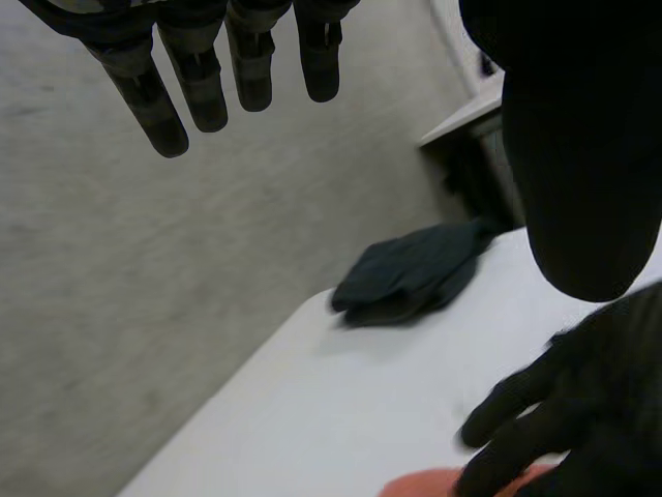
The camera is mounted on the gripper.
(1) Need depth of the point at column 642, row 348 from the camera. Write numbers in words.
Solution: Fourteen centimetres
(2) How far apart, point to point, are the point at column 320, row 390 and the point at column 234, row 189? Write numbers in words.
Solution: Fifty-three centimetres
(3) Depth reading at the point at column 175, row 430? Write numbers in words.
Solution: Sixty-seven centimetres
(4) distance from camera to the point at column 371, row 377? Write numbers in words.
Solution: Fifty centimetres
